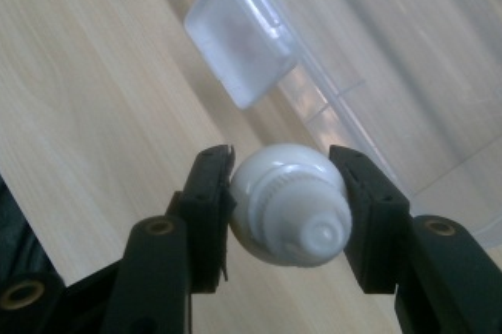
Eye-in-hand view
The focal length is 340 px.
The small white rounded bottle measures 2.7cm across.
The distance between the lens and the small white rounded bottle is 7.1cm.
